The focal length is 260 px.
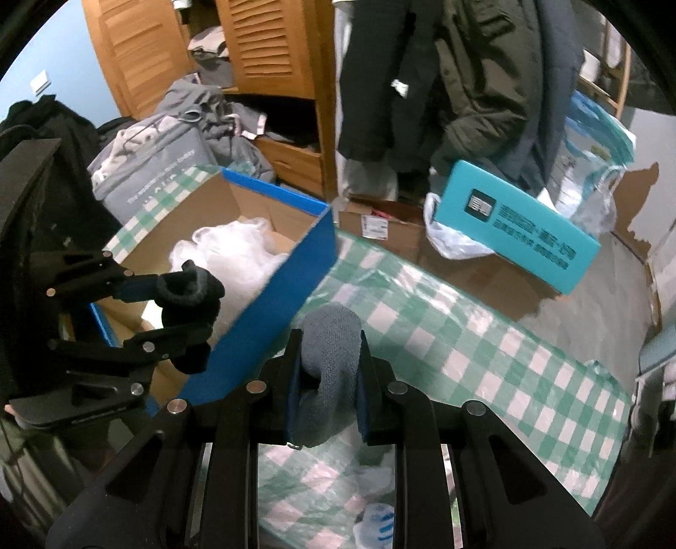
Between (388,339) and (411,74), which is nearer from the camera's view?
(388,339)

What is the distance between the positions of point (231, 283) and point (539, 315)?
0.911 m

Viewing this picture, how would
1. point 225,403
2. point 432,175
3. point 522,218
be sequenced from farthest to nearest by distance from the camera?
point 432,175 → point 522,218 → point 225,403

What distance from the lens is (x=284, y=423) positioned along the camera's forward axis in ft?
0.216

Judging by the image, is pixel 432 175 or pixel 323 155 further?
pixel 323 155

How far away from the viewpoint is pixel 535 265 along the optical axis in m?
0.383

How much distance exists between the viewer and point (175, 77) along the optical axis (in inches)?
30.71

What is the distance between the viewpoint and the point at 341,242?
1.312 ft

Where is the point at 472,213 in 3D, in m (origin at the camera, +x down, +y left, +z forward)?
(-0.111, -0.268, 0.421)

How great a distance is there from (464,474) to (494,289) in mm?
589

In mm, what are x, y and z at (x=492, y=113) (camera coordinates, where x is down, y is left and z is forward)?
(-264, -271, 306)

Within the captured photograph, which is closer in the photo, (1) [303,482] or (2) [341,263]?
(1) [303,482]

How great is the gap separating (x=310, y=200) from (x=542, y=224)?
0.405 meters

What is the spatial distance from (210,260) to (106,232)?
63.7cm

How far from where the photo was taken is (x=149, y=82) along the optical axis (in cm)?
70.2

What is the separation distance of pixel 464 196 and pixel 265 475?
1.726 ft

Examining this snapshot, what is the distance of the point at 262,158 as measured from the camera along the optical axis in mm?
955

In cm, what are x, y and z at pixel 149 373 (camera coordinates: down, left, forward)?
(5.3, 9.4, 10.7)

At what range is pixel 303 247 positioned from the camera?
0.282 meters

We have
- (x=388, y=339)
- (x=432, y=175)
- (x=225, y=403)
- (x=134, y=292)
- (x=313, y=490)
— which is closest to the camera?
(x=225, y=403)

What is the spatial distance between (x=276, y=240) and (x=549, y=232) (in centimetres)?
49.1

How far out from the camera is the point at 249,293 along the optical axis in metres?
0.254

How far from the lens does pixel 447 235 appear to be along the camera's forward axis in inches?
18.27
